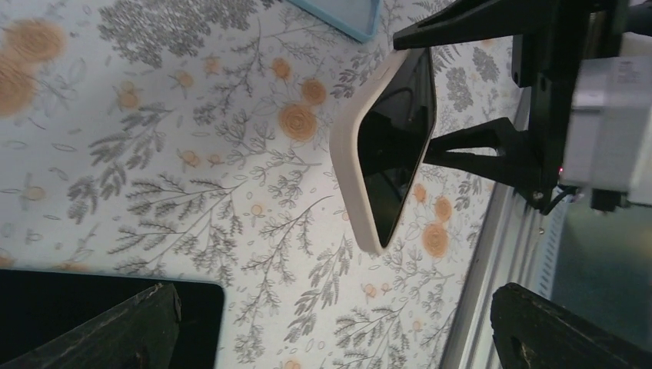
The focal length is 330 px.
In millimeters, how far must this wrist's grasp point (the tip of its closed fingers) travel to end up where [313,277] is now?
208

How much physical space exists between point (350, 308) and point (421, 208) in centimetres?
14.2

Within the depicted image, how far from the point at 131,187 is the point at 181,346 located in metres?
0.119

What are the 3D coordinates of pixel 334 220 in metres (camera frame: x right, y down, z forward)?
(0.007, 0.035, 0.320)

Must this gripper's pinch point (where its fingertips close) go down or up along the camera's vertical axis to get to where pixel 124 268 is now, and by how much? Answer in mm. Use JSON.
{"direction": "down", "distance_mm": 25}

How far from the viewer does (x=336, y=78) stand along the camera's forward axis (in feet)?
1.173

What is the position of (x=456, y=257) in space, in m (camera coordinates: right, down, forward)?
(0.151, 0.087, 0.389)

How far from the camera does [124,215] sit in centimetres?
23.6

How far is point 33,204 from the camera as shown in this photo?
0.212 metres

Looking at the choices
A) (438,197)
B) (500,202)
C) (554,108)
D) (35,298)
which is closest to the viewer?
(554,108)

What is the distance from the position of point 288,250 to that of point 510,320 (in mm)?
223

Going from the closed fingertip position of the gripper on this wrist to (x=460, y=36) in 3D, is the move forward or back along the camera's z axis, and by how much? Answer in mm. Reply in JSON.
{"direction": "forward", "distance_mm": 72}

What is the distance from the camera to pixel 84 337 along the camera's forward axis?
0.063 meters

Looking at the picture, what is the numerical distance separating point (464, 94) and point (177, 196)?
1.298 ft

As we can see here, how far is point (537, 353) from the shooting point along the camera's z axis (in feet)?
0.247

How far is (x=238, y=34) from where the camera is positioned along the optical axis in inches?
12.27

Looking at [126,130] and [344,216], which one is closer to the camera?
[126,130]

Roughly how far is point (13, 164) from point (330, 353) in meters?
0.272

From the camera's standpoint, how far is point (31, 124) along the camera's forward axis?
0.724 ft

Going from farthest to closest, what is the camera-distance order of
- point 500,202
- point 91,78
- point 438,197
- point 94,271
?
point 500,202
point 438,197
point 91,78
point 94,271

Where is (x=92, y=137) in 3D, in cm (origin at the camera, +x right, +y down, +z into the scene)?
(-16.8, -3.3, 23.6)

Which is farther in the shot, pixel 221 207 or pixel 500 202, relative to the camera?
pixel 500 202

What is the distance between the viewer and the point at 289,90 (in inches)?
12.82

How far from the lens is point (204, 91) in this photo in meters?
0.284

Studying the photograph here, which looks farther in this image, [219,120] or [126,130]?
[219,120]

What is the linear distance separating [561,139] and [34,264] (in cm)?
32.1

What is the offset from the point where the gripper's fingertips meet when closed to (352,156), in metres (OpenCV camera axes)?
(0.008, -0.045, 0.035)
